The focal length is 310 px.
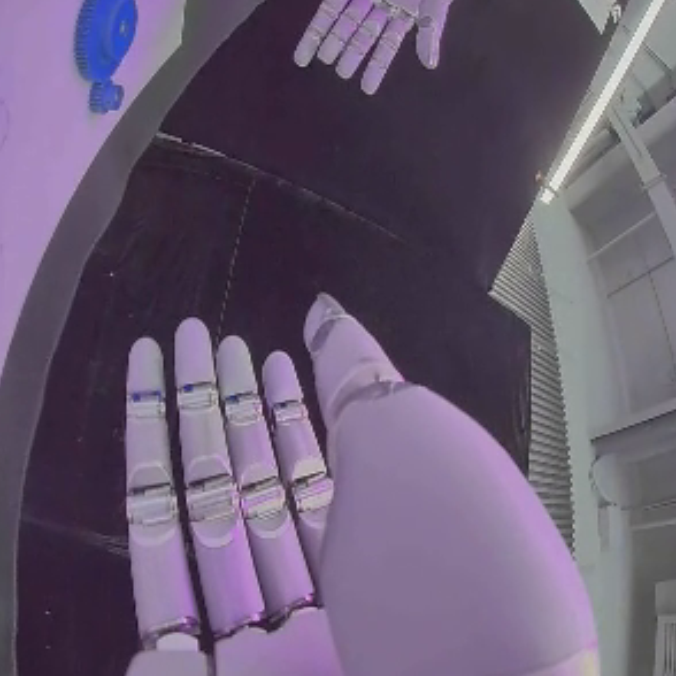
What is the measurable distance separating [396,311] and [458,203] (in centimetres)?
36.4

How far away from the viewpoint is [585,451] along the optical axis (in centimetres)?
134.9

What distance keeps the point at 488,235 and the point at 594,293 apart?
205.4 cm

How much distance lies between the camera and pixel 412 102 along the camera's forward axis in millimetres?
784

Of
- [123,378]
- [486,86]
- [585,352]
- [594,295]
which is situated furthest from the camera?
[594,295]

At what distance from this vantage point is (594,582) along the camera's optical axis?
3.511ft

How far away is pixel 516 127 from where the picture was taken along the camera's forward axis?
0.808 meters

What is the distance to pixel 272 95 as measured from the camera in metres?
0.766

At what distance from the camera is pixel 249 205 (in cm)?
81.5

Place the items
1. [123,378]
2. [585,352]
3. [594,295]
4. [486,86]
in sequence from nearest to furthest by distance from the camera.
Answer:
[123,378] < [486,86] < [585,352] < [594,295]

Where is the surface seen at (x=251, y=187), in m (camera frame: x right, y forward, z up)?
(-0.241, 0.836, 0.340)

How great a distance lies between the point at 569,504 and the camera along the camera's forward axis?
116.3 centimetres

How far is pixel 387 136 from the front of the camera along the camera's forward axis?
835 mm

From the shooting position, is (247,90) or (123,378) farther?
(247,90)

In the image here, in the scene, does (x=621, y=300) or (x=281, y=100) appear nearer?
(x=281, y=100)

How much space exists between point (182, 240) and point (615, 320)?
3.134 meters

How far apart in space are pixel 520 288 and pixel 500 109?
3.030 feet

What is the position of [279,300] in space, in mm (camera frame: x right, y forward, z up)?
(-143, 764, 76)

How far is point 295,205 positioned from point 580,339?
1.958 metres

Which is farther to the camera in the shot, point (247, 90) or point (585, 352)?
point (585, 352)

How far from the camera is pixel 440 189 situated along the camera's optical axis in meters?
0.918

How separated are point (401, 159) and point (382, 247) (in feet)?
0.724

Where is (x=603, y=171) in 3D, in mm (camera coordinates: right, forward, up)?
(2272, 2047, 1341)
